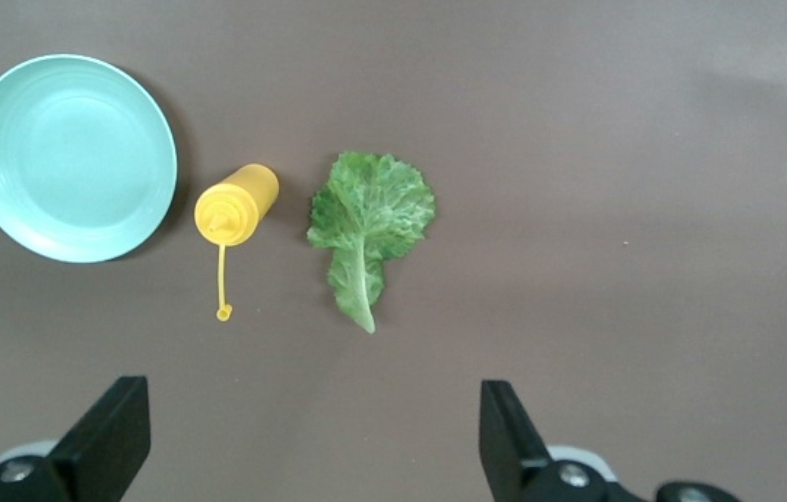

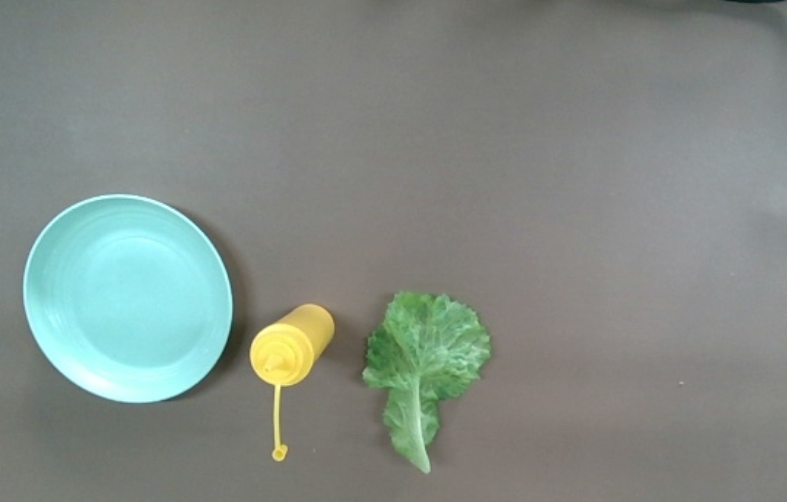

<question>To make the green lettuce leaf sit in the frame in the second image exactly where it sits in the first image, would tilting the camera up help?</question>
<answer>no</answer>
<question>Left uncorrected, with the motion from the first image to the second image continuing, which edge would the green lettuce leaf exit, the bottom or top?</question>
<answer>bottom</answer>
